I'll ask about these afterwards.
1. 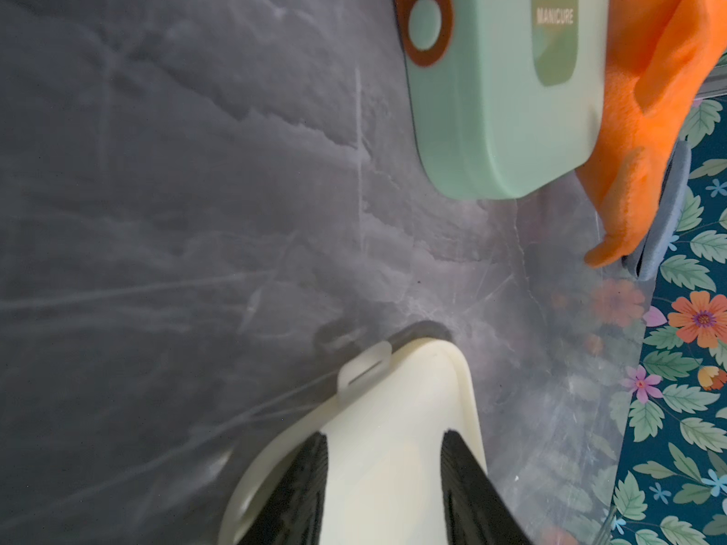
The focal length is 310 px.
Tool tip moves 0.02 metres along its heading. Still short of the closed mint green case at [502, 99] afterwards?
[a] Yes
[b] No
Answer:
[a] Yes
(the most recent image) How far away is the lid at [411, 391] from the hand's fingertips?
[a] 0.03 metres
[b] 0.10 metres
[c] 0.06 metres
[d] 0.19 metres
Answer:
[a] 0.03 metres
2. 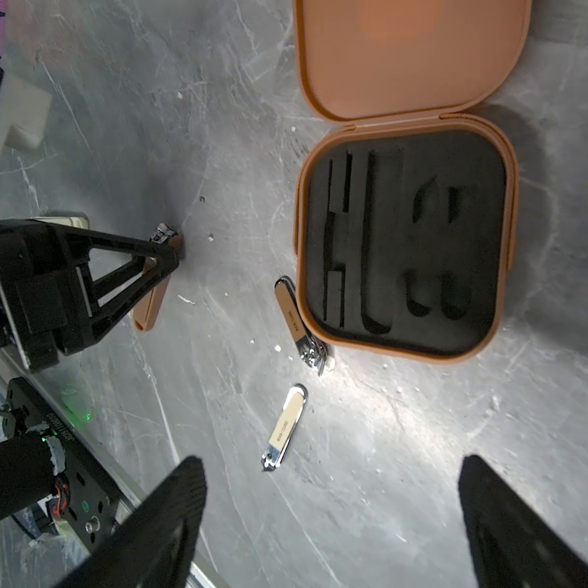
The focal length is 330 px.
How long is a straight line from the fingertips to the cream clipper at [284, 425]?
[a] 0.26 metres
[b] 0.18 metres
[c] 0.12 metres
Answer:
[c] 0.12 metres
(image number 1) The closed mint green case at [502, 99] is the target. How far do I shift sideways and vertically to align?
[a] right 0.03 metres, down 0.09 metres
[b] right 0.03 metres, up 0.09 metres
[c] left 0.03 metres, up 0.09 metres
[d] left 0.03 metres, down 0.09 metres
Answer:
[b] right 0.03 metres, up 0.09 metres
